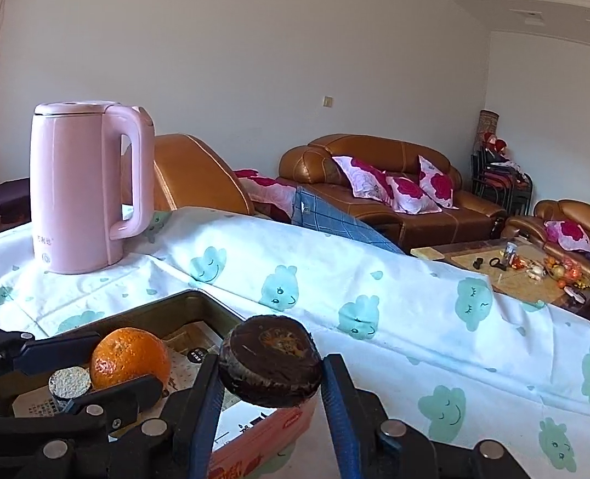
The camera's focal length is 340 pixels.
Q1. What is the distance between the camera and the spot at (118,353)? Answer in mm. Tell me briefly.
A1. Depth: 146 mm.

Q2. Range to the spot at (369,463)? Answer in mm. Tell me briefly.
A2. I'd estimate 64 mm.

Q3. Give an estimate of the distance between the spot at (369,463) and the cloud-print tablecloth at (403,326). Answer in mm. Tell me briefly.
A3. I get 270 mm.

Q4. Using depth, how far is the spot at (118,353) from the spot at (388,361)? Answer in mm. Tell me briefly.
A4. 233 mm or so.

